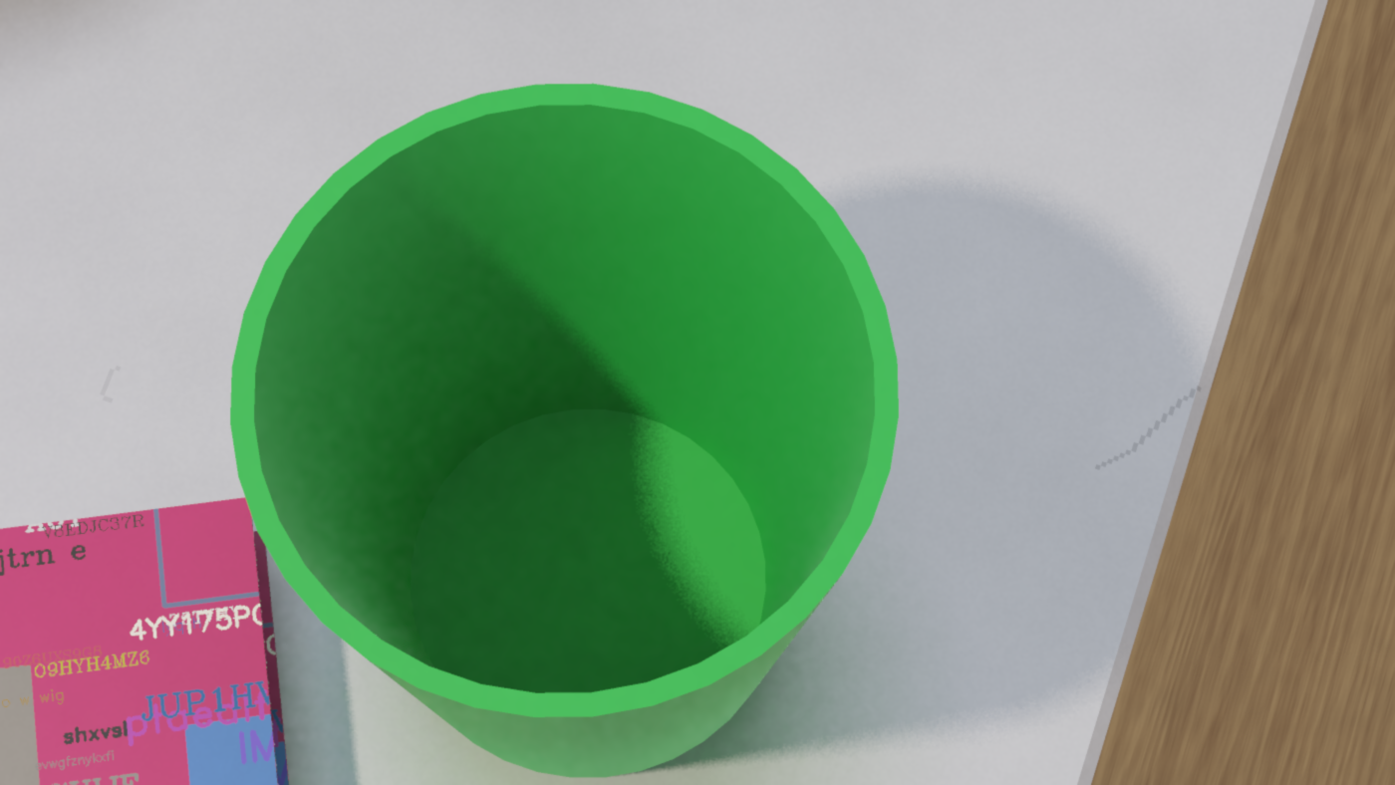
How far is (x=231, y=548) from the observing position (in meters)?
0.521

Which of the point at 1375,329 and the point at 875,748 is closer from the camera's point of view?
the point at 875,748

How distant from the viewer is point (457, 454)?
1.764 feet

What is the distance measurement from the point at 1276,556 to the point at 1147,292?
2.663 ft

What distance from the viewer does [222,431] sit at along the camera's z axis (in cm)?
54.6

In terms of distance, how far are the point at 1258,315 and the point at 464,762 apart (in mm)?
888

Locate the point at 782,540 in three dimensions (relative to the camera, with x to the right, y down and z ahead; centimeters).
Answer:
(1.2, 2.1, 51.9)

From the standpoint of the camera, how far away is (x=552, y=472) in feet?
1.770

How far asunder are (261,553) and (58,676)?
39 mm

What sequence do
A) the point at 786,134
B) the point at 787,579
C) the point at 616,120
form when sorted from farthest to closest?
the point at 786,134 > the point at 787,579 > the point at 616,120

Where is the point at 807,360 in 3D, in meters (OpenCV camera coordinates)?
(0.015, -0.004, 0.485)

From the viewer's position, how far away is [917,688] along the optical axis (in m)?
0.533

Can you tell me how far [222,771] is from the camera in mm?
511

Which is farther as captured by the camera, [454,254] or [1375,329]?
[1375,329]

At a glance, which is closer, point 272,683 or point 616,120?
point 616,120

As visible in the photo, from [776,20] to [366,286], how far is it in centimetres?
11.3

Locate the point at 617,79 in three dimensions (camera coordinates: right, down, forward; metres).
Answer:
(-0.013, -0.049, 0.564)

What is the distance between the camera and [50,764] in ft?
1.677

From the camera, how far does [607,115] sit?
466 mm

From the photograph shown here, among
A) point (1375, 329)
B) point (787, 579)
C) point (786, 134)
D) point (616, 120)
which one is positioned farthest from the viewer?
point (1375, 329)

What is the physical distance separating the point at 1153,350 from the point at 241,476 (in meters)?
0.163

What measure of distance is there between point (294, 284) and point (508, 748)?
7.7cm

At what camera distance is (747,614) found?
0.532m
